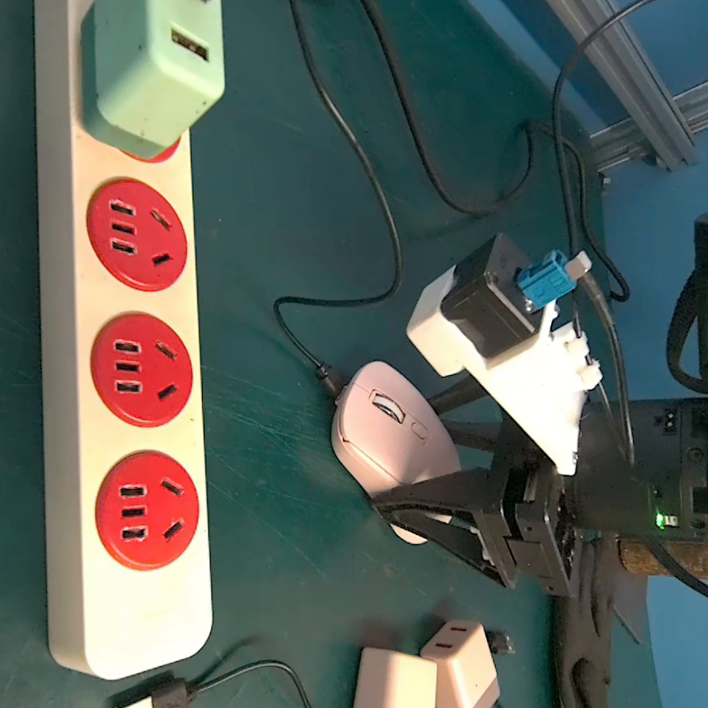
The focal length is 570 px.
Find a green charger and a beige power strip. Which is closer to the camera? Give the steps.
Green charger: pixel (155, 59), depth ≈ 15.9 cm
Beige power strip: pixel (127, 514), depth ≈ 18.2 cm
Compare the depths: 15.9 < 18.2
Closer to the camera: green charger
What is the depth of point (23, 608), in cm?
18.5
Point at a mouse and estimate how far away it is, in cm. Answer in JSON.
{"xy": [388, 436], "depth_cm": 29.9}
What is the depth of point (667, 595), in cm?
66.6
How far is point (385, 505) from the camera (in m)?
0.303
